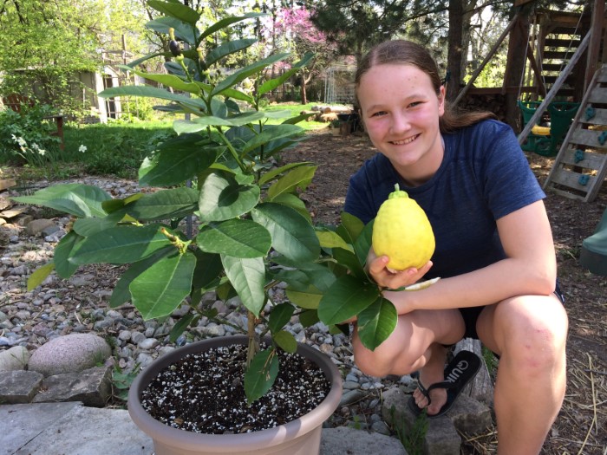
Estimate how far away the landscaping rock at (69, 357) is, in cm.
230.7
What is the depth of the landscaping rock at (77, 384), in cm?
205.7
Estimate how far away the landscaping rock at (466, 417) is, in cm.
182.3
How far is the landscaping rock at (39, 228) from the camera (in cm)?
432.0
